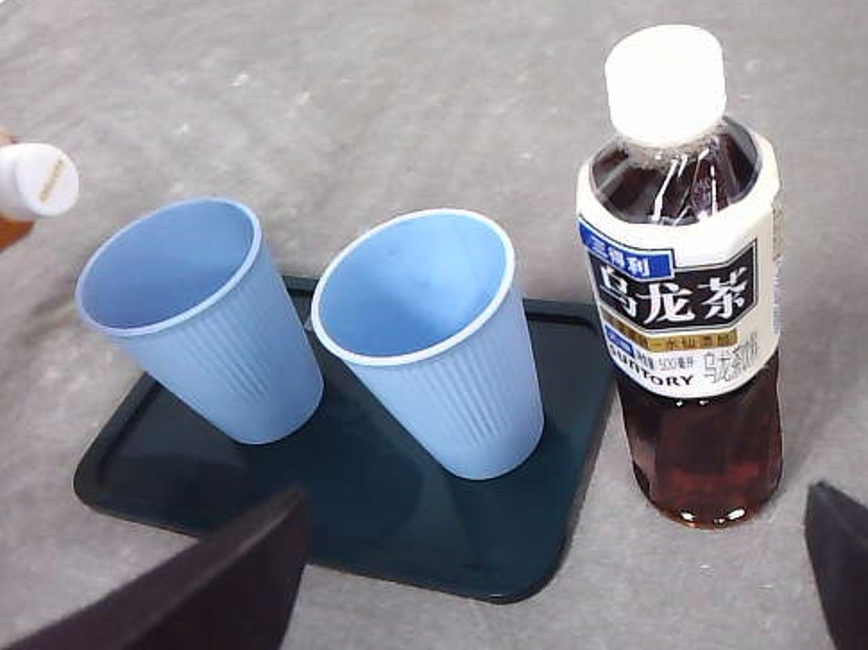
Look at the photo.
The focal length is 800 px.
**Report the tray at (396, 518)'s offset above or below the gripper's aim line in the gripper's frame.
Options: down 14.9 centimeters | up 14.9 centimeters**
down 14.9 centimeters

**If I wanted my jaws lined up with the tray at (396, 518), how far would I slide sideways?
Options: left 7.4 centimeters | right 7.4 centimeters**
left 7.4 centimeters

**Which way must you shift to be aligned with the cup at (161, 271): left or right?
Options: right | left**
left

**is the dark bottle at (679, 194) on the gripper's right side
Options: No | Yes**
Yes

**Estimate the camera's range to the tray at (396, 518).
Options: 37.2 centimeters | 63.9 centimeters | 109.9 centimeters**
37.2 centimeters

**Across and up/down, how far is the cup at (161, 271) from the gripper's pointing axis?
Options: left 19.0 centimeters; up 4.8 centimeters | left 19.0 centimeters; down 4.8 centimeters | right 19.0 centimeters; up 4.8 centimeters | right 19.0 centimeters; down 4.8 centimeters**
left 19.0 centimeters; down 4.8 centimeters

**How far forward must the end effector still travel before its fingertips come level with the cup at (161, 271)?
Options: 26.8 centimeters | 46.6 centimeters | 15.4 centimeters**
26.8 centimeters

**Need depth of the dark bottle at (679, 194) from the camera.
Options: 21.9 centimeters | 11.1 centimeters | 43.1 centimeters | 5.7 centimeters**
21.9 centimeters

